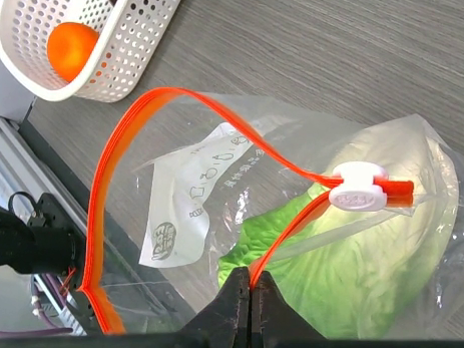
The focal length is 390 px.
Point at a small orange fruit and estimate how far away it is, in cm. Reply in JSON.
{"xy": [72, 40], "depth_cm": 47.7}
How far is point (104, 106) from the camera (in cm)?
52.9
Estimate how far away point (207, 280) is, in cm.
42.7
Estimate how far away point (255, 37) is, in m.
0.417
